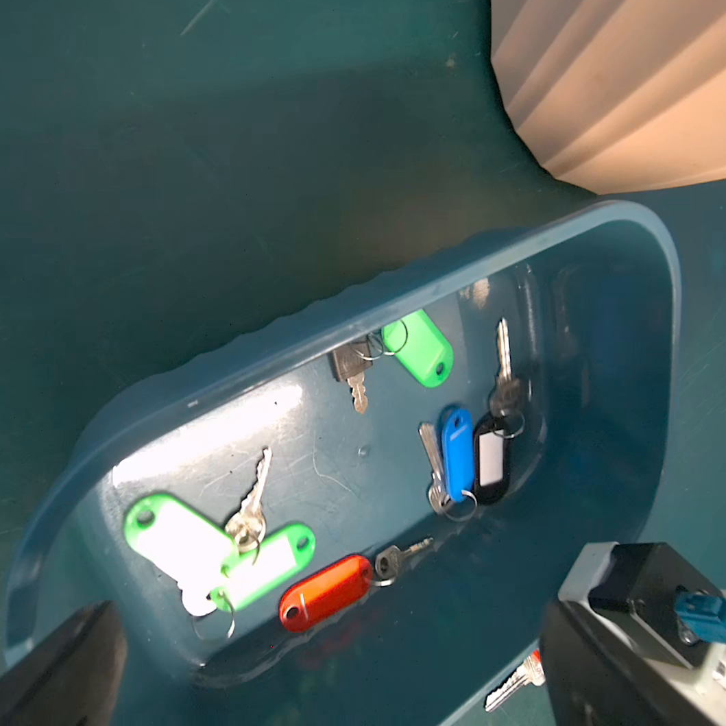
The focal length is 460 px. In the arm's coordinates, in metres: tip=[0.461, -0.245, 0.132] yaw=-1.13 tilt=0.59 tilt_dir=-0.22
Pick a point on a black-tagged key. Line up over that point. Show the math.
Black-tagged key: at (492, 444)
Spot straight below the gripper: (232, 463)
Offset right in the picture ≈ 0.138 m
Offset up in the picture ≈ -0.004 m
Picture right, in the arm's axes = (cos(yaw), sin(yaw)) = (cos(-1.13), sin(-1.13)) = (0.427, -0.904)
Picture up, in the arm's axes = (-sin(yaw), cos(yaw)) = (0.904, 0.427)
Move = offset right · picture right + offset up · picture up = 0.138 · (0.427, -0.904) + (-0.004) · (0.904, 0.427) = (0.055, -0.126) m
Goal = tip + move = (0.461, -0.245) + (0.055, -0.126) = (0.516, -0.371) m
Length of the move = √(0.055² + (-0.126)²) = 0.137 m
Lined up before the move (within 0.02 m)? 0.137 ≥ 0.02, so no
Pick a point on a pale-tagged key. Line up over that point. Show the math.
Pale-tagged key: at (245, 527)
Spot straight below the gripper: (232, 463)
Offset right in the picture ≈ 0.006 m
Offset up in the picture ≈ -0.027 m
Picture right, in the arm's axes = (cos(yaw), sin(yaw)) = (cos(-1.13), sin(-1.13)) = (0.427, -0.904)
Picture up, in the arm's axes = (-sin(yaw), cos(yaw)) = (0.904, 0.427)
Move = offset right · picture right + offset up · picture up = 0.006 · (0.427, -0.904) + (-0.027) · (0.904, 0.427) = (-0.022, -0.017) m
Goal = tip + move = (0.461, -0.245) + (-0.022, -0.017) = (0.439, -0.262) m
Length of the move = √((-0.022)² + (-0.017)²) = 0.028 m
Lined up before the move (within 0.02 m)? 0.028 ≥ 0.02, so no
